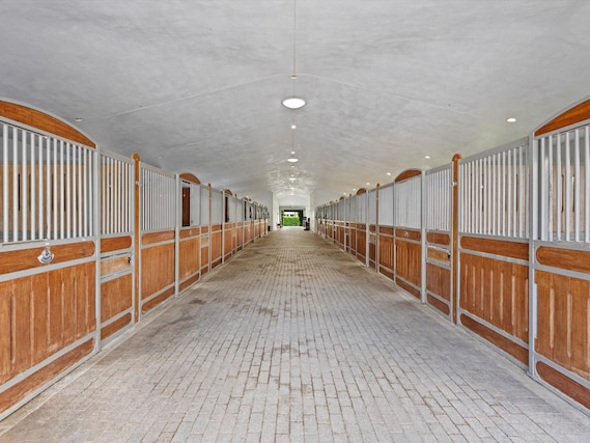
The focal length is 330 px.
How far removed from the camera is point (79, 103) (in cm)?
655

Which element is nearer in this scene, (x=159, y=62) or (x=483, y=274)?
(x=483, y=274)

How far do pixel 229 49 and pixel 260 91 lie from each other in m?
2.03

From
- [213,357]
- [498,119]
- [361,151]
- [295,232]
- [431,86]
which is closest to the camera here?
[213,357]

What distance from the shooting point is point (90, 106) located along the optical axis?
6.76 m

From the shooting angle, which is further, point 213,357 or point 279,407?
point 213,357

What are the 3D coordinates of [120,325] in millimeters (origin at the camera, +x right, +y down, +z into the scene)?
(-1837, 1093, 3475)

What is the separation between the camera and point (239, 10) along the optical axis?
3.97 metres

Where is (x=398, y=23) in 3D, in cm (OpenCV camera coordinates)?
(129, -248, 419)

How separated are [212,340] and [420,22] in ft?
14.6

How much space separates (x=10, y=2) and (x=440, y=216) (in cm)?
558

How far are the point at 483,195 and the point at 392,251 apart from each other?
2.91 metres

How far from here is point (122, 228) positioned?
3.61m

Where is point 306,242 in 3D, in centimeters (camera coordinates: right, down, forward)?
(55, 100, 1616)

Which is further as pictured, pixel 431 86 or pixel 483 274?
pixel 431 86

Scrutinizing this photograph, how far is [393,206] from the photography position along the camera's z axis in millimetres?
6321

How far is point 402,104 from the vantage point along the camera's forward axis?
7.41 meters

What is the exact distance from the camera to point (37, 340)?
2.31 meters

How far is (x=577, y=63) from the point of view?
510 centimetres

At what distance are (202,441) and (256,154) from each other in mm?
12402

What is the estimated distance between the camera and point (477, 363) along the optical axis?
2843 mm

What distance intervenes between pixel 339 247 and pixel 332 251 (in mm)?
1431

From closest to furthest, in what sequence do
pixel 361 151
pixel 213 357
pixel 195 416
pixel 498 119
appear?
1. pixel 195 416
2. pixel 213 357
3. pixel 498 119
4. pixel 361 151
